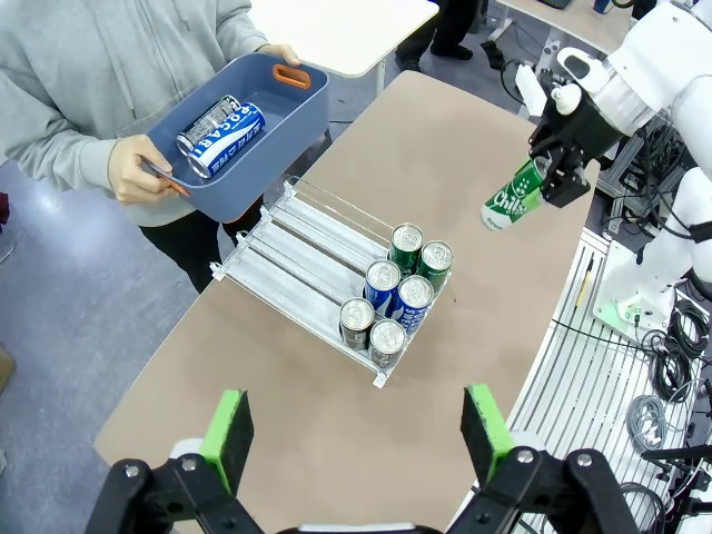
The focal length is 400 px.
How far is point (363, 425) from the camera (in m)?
0.629
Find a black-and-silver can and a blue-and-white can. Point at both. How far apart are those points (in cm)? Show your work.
Black-and-silver can: at (386, 349), depth: about 56.1 cm
Blue-and-white can: at (414, 300), depth: about 57.4 cm
Gap in the image plane: about 8.0 cm
Depth gap = 57.4 - 56.1 = 1.3 cm
Total distance = sqrt(gap in the image plane^2 + depth gap^2) = sqrt(8.0^2 + 1.3^2) = 8.1 cm
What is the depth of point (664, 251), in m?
0.671
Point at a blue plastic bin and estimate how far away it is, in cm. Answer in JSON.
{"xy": [290, 95], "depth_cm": 65.1}
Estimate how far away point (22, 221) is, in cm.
185.5
